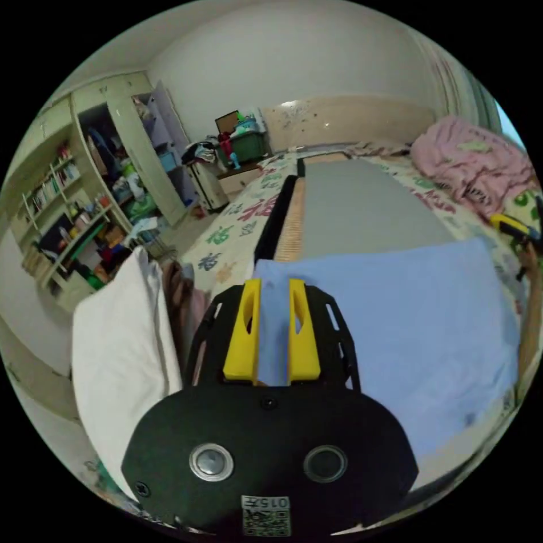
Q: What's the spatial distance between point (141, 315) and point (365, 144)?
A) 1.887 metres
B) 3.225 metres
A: A)
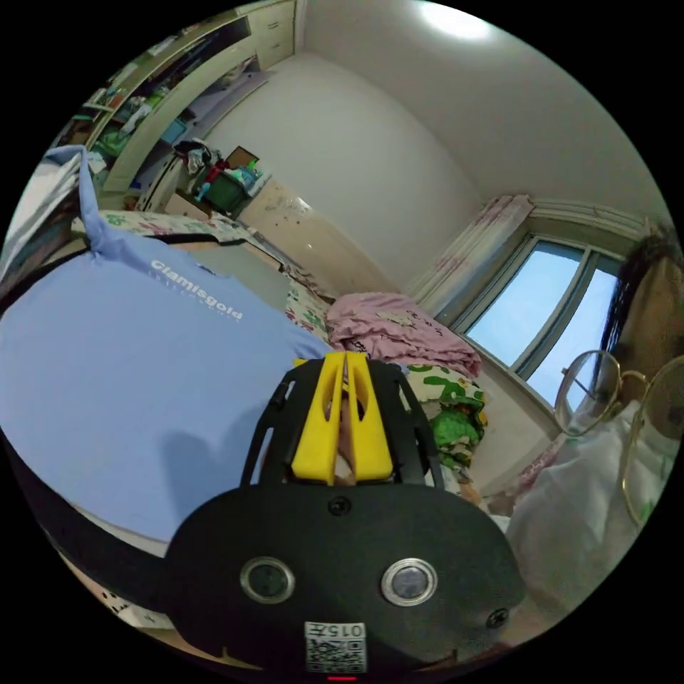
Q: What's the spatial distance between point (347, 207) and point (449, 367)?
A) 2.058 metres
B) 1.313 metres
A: A)
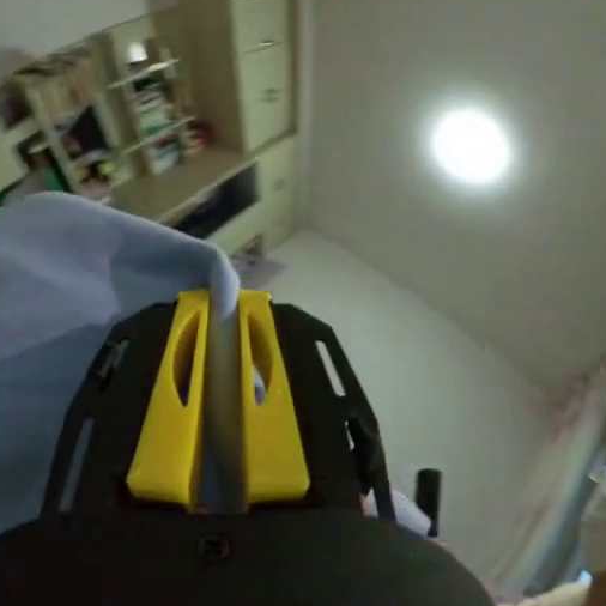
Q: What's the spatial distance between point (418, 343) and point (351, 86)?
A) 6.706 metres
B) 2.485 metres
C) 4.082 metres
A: B)
